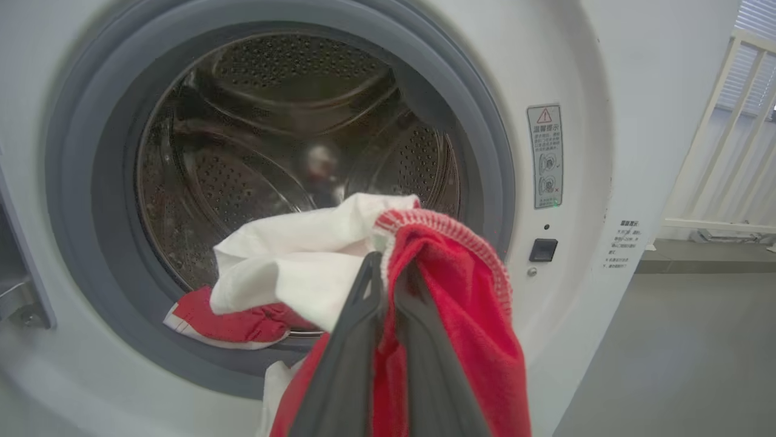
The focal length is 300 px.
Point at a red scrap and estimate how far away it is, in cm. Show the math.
Position in the image: (236, 321)
Edges: (174, 306), (287, 334)
Size in pixels = √((287 - 174)² + (334 - 306)²) = 116 px
True size ≈ 10.9 cm
Distance = focal length × true size / size in pixels = 300 × 10.9 / 116 = 28.2 cm
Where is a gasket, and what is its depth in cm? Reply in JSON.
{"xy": [78, 242], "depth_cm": 18.3}
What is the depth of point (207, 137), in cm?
45.0
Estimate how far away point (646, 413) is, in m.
0.601
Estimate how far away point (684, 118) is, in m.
0.209
